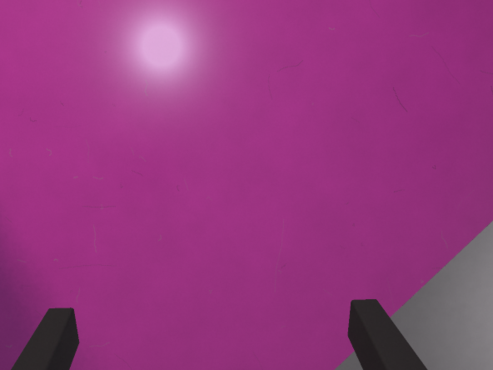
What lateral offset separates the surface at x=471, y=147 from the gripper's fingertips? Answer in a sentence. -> My estimate is 23.6 cm right.
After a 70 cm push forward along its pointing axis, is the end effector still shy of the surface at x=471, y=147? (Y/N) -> N
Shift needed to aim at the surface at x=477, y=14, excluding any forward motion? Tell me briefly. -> About 22.9 cm right and 7.4 cm up.
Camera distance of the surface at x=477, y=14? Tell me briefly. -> Roughly 39.5 cm from the viewpoint.
